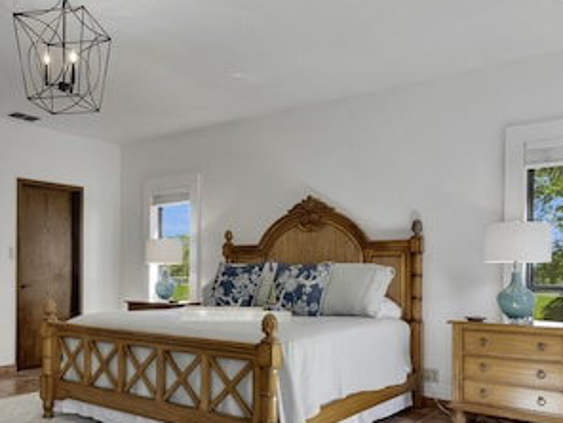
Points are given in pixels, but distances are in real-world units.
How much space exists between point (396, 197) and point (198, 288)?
7.65 ft

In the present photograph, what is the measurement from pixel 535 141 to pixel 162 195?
3.73m

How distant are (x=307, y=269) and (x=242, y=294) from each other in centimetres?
61

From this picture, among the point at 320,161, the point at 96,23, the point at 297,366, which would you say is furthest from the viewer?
the point at 320,161

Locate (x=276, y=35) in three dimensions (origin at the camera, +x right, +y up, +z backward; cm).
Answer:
(-6, 112, -389)

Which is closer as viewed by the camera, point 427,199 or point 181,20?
point 181,20

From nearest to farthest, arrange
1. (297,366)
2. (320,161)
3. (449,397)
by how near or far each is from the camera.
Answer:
(297,366) → (449,397) → (320,161)

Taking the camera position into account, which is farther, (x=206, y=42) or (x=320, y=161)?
(x=320, y=161)

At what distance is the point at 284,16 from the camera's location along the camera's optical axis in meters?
3.61

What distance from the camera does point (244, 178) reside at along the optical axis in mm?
5805

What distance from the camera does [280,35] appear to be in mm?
3891

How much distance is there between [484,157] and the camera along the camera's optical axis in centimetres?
454

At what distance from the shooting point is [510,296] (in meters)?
3.97

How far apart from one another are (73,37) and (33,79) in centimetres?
93

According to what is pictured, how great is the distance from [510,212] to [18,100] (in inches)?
164

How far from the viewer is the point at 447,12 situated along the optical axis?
143 inches

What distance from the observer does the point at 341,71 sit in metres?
4.59

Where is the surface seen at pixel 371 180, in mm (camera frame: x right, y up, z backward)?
(729, 243, -5024)

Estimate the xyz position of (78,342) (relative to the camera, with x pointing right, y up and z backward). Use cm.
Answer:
(-142, -91, -380)

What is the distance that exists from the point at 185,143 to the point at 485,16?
3461 millimetres

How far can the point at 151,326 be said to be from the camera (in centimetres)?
349

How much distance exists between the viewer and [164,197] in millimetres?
6401

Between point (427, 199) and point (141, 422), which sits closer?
point (141, 422)
